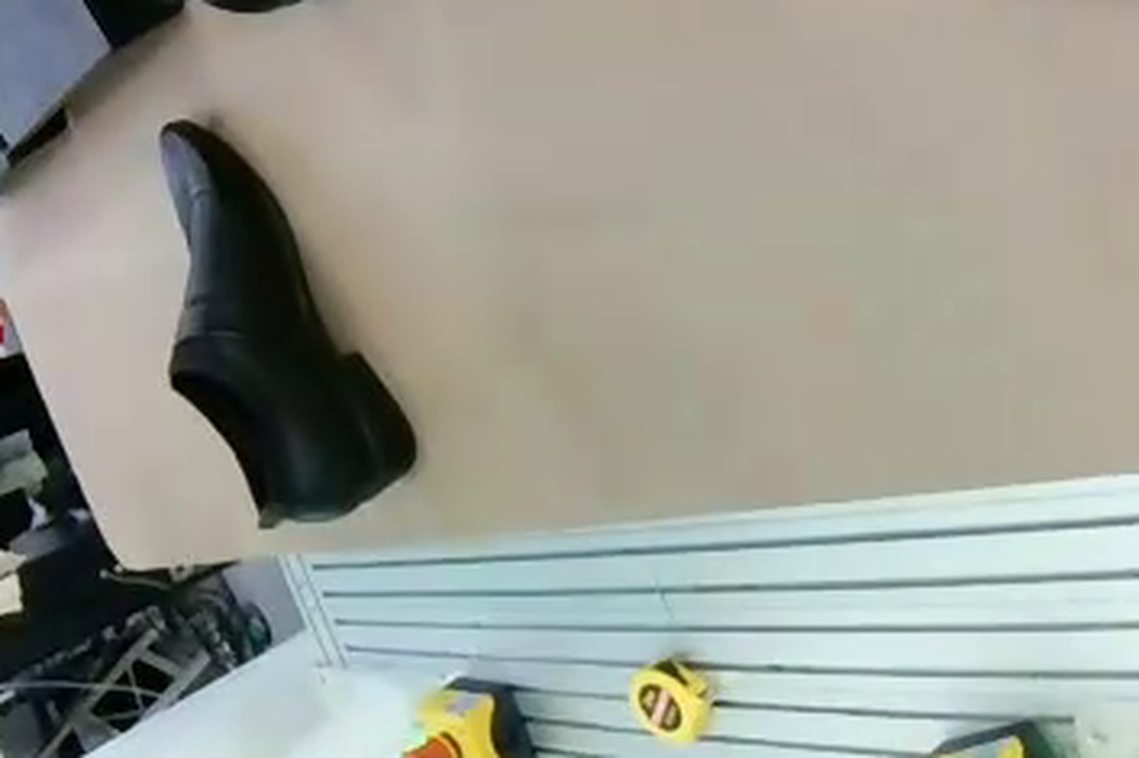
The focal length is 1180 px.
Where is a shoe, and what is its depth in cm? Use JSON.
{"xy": [308, 417], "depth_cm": 65.1}
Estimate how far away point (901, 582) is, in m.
0.67
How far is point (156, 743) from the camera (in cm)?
209.6
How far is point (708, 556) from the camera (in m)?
0.77
